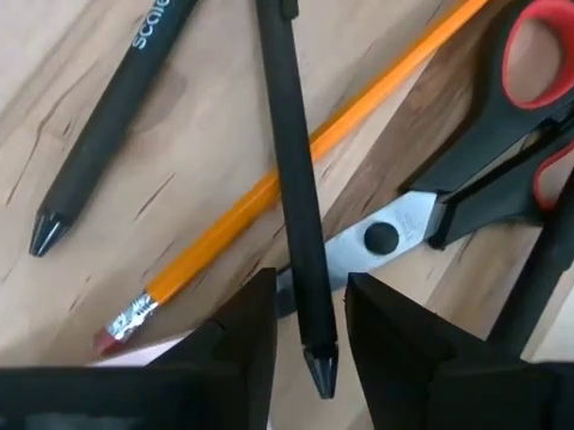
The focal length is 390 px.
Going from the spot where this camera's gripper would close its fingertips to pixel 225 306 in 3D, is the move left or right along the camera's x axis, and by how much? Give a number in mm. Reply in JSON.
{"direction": "left", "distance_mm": 21}

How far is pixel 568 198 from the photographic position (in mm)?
121

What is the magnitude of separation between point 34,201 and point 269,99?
0.072 meters

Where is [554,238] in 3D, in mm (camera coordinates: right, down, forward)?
(82, 7, 119)

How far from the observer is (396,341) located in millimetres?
70

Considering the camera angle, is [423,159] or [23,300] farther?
[423,159]

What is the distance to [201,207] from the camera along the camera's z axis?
0.372 feet

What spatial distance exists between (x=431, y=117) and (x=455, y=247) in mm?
44

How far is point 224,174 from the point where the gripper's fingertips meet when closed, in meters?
0.041

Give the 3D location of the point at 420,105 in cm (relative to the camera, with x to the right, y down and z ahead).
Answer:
(4.4, -3.6, 12.8)

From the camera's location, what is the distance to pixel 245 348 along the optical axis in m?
0.063

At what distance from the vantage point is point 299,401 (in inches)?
4.53

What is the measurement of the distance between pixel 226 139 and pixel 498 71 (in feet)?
0.294

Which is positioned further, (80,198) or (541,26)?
(541,26)

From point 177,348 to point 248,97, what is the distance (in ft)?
0.263

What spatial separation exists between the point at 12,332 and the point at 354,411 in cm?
10.0

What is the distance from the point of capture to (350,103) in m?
0.122

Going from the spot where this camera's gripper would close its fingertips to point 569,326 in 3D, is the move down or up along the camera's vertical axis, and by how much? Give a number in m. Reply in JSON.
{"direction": "down", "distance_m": 0.020}

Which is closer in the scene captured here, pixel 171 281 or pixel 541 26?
pixel 171 281

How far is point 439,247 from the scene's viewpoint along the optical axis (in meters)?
0.121

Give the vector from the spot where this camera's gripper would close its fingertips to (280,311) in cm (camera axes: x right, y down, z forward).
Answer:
(-1.0, 1.0, 0.4)

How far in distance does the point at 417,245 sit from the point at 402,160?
0.028 metres

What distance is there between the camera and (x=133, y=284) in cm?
10.9

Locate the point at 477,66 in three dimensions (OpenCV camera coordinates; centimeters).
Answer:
(6.5, -5.1, 13.2)

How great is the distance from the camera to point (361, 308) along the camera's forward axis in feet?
0.286
